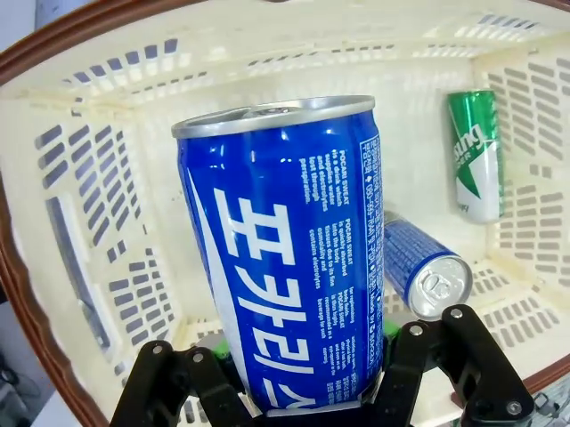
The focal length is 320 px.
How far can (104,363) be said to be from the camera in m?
0.168

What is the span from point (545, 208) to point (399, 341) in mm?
242

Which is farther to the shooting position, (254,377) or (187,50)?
(187,50)

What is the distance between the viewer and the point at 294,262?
76mm

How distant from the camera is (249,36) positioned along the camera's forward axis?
0.158 metres

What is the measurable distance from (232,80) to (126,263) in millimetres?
186

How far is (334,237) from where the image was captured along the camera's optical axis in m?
0.075

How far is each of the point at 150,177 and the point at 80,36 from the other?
213 millimetres

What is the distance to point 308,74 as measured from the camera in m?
0.285

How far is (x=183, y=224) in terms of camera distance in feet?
1.032

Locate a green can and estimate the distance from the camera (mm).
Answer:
(475, 155), 264 mm

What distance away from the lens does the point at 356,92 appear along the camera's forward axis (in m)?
0.290

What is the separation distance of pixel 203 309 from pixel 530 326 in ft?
1.063

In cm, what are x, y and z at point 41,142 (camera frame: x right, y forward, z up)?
(-14.0, 14.4, 4.3)

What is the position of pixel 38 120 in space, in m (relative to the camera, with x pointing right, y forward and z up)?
(-0.141, 0.140, 0.056)

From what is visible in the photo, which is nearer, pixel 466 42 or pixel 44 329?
pixel 44 329

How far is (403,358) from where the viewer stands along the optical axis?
0.088 m

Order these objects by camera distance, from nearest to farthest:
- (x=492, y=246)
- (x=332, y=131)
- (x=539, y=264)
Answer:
(x=332, y=131), (x=539, y=264), (x=492, y=246)
